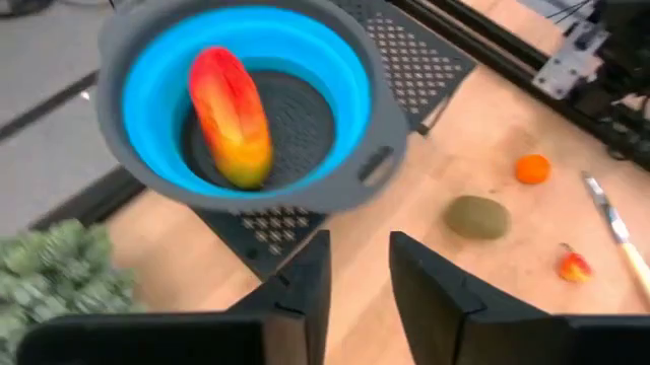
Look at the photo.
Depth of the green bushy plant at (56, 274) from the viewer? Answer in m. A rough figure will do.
0.27
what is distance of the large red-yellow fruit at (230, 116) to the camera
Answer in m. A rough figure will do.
0.24
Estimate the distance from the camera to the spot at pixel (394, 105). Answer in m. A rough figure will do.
0.23
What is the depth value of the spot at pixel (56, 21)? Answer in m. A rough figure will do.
1.63
